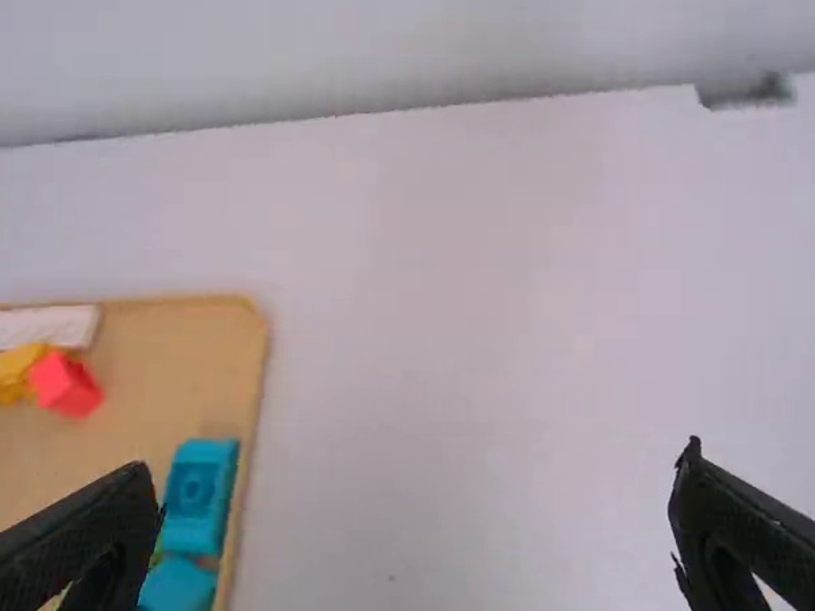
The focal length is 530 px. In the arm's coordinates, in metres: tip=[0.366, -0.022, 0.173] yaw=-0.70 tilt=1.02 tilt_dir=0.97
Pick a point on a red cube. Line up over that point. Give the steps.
Red cube: at (65, 387)
Where the gripper would land: (476, 576)
Offset right in the picture ≈ -0.244 m
Offset up in the picture ≈ 0.102 m
Picture right, in the arm's axes = (cos(yaw), sin(yaw)) = (cos(-0.70), sin(-0.70)) = (0.765, -0.644)
Picture up, in the arm's axes = (-sin(yaw), cos(yaw)) = (0.644, 0.765)
Move = offset right × picture right + offset up × picture up = -0.244 × (0.765, -0.644) + 0.102 × (0.644, 0.765) = (-0.121, 0.235) m
New position = tip + move = (0.366, -0.022) + (-0.121, 0.235) = (0.245, 0.213) m
Length of the move = √((-0.121)² + 0.235²) = 0.264 m
Lined up already (within 0.02 m)? 0.264 ≥ 0.02, so no
